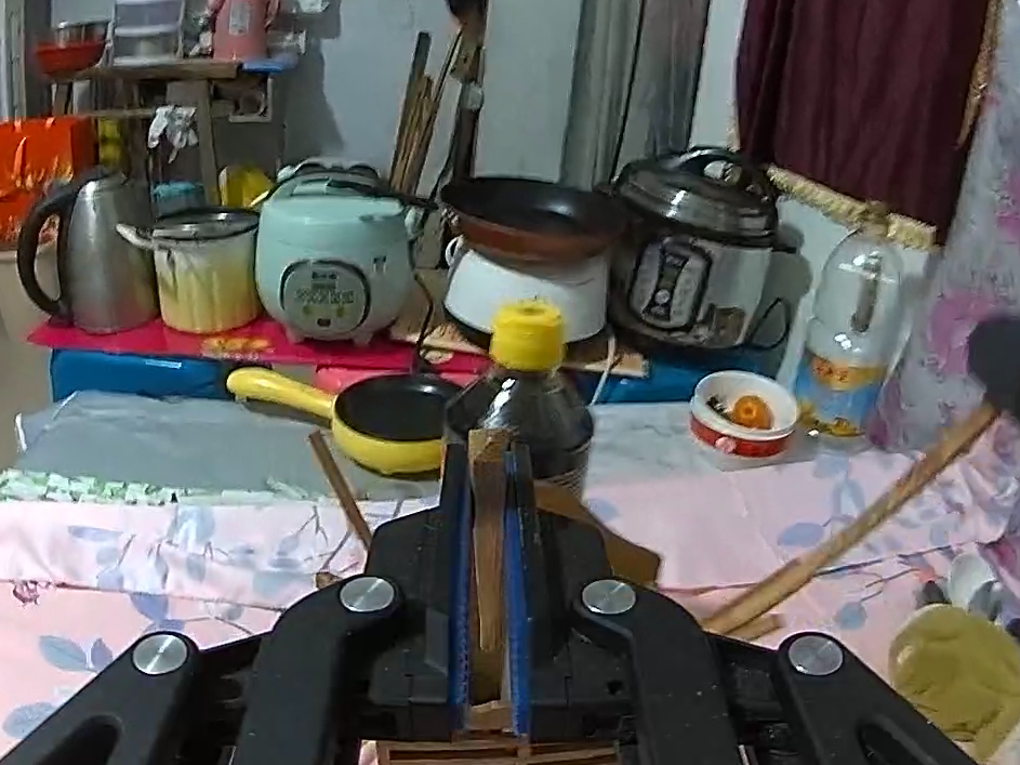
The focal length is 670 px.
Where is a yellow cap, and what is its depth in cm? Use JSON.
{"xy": [529, 326], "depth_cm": 30.2}
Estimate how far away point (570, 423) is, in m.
0.311
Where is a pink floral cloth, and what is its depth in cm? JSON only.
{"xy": [18, 599], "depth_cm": 37.5}
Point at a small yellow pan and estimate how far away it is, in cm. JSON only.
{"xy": [385, 419], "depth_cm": 65.2}
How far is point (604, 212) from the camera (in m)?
0.911
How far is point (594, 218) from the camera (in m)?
0.908
